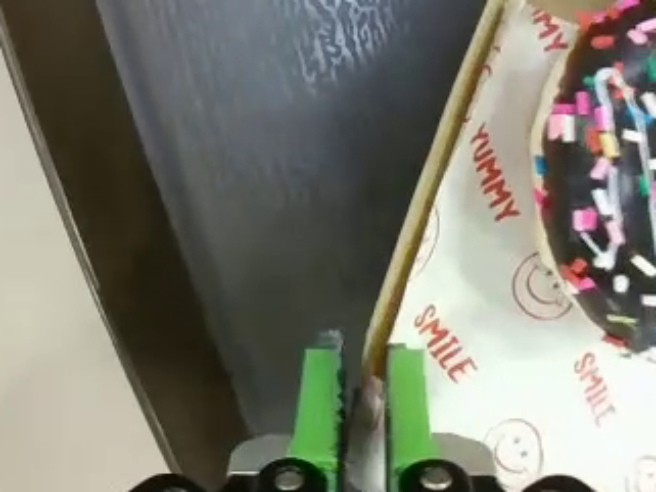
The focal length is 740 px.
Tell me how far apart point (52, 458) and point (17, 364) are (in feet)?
0.27

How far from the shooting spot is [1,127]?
43.0 cm

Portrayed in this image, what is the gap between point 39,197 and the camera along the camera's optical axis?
445 millimetres

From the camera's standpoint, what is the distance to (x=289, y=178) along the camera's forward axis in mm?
413

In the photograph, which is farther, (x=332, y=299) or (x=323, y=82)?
(x=332, y=299)

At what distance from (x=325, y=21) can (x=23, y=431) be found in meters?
0.37

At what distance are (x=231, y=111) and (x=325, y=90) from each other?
5.3 centimetres

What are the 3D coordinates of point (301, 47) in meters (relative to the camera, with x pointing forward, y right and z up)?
(0.385, -0.014, 0.105)

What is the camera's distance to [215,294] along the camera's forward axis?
0.44m

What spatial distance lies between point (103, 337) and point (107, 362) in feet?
0.06

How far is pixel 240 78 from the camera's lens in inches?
15.47

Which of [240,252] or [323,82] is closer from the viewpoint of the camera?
[323,82]

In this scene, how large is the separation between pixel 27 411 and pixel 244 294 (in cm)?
20.4

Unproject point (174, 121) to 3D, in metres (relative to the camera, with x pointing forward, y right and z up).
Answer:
(0.404, -0.086, 0.069)

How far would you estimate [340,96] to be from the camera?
1.289 feet

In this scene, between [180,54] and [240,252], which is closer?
[180,54]

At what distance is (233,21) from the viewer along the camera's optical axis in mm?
381

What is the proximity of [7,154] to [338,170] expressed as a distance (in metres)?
0.21

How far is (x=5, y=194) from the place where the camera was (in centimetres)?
44.6

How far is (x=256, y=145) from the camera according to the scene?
16.02 inches

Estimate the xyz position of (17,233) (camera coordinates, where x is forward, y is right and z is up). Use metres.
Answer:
(0.455, -0.202, 0.006)
